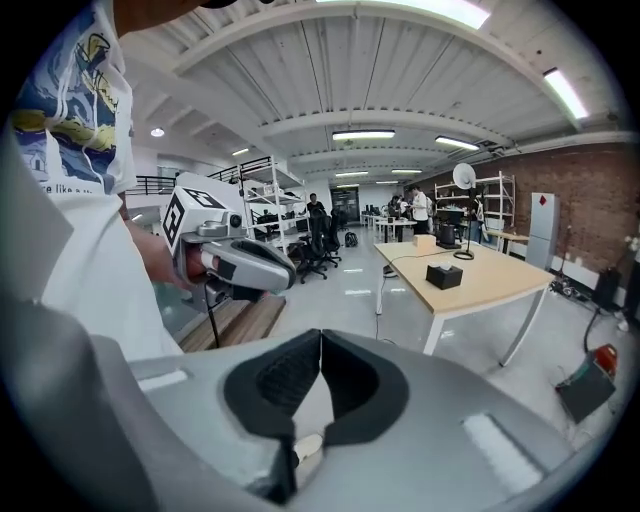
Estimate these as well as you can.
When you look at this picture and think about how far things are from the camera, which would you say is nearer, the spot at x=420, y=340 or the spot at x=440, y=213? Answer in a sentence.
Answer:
In the depth comparison of the spot at x=420, y=340 and the spot at x=440, y=213, the closer one is the spot at x=420, y=340.
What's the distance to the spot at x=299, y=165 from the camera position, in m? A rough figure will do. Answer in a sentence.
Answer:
The spot at x=299, y=165 has a depth from the camera of 4.4 m.
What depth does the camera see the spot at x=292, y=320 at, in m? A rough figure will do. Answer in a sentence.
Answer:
The spot at x=292, y=320 lies at roughly 1.5 m from the camera.
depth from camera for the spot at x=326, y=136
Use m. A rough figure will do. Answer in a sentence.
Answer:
The spot at x=326, y=136 appears at a camera distance of 2.9 m.
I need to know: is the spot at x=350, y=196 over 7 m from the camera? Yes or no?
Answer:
No.
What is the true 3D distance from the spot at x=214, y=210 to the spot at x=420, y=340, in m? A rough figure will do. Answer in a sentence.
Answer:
A string stretched from the spot at x=214, y=210 to the spot at x=420, y=340 would measure 1.5 m.
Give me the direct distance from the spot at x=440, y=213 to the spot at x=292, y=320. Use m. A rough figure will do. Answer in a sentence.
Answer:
Measured point to point, the spot at x=440, y=213 and the spot at x=292, y=320 are 5.6 m apart.
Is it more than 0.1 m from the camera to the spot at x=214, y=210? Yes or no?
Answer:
Yes.
